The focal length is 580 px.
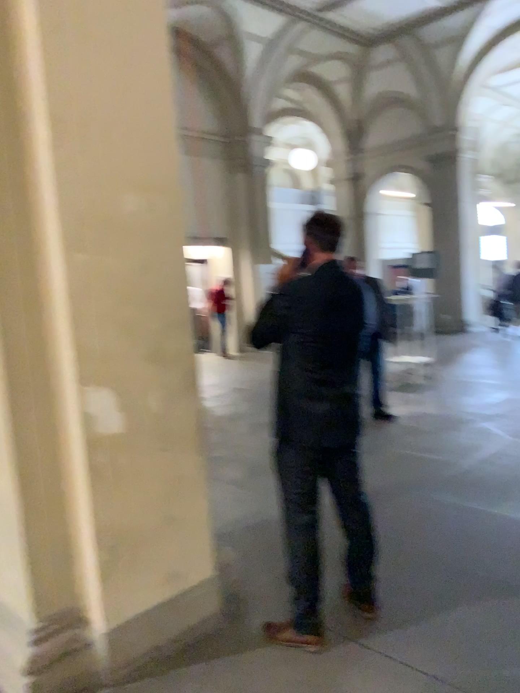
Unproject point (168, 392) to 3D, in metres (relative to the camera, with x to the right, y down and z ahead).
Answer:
(-0.39, 0.20, 2.42)

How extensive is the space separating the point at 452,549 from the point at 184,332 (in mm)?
1900

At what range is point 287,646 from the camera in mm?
2369

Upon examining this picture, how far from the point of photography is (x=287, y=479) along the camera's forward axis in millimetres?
2330

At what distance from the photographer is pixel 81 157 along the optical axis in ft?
6.95

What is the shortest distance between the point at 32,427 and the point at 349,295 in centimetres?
133

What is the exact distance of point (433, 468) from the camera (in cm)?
439

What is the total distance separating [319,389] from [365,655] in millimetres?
1066

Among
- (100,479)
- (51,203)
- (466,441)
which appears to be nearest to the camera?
(51,203)

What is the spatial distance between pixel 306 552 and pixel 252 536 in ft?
3.86

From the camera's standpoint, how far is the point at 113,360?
2.24 meters

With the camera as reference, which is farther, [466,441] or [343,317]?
[466,441]

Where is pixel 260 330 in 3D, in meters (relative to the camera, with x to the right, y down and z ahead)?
(0.00, -0.06, 2.32)

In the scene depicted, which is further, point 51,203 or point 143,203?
point 143,203

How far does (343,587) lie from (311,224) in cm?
171

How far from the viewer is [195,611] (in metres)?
2.54

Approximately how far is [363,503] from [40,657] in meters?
1.41

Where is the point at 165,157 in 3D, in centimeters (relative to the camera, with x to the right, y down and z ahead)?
(-39, -77, 237)

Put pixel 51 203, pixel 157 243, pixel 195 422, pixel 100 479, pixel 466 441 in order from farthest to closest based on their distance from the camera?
1. pixel 466 441
2. pixel 195 422
3. pixel 157 243
4. pixel 100 479
5. pixel 51 203

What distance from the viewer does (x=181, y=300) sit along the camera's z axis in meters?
2.44

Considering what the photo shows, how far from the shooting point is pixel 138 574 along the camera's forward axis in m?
2.33

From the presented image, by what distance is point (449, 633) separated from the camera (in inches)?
94.4
